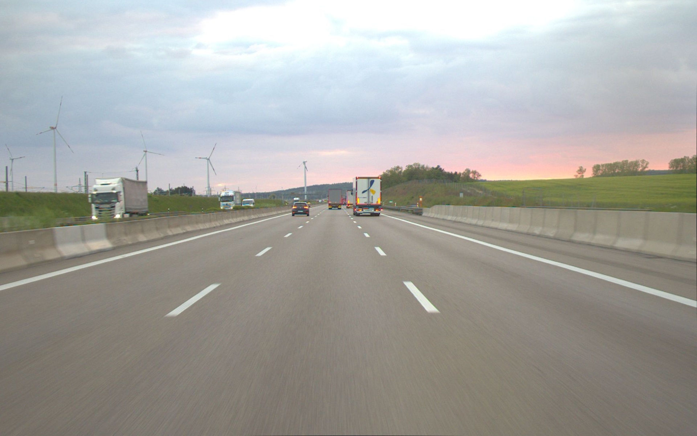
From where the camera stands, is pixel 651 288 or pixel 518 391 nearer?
pixel 518 391

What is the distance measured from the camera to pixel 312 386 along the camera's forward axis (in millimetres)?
10344

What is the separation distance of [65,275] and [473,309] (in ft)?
36.8

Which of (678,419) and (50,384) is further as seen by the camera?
(50,384)

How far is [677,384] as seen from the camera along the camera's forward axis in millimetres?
10380

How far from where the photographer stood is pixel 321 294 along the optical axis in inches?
797

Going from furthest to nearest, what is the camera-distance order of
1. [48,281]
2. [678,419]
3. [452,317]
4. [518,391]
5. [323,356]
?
1. [48,281]
2. [452,317]
3. [323,356]
4. [518,391]
5. [678,419]

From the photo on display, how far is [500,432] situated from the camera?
8336mm

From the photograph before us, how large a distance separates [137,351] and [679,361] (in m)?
5.44

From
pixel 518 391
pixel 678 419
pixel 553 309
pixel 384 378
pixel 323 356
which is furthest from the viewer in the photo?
pixel 553 309

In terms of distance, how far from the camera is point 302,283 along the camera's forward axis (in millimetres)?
23378

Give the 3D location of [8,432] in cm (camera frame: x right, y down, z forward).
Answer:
(-227, 146, 838)

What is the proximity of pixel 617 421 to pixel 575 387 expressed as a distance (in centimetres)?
157

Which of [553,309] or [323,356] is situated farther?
[553,309]

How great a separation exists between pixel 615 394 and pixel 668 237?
25054 mm

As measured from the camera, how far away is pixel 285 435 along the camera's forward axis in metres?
8.18

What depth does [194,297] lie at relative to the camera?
65.7ft

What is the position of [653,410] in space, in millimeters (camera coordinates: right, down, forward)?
(2278, 1447, 9209)

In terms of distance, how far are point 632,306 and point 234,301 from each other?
19.6ft

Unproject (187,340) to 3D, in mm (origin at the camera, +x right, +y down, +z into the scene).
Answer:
(-1762, 1399, 13795)

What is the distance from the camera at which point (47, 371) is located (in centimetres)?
1134

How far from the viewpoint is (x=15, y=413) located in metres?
9.05

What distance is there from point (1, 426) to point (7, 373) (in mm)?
2785
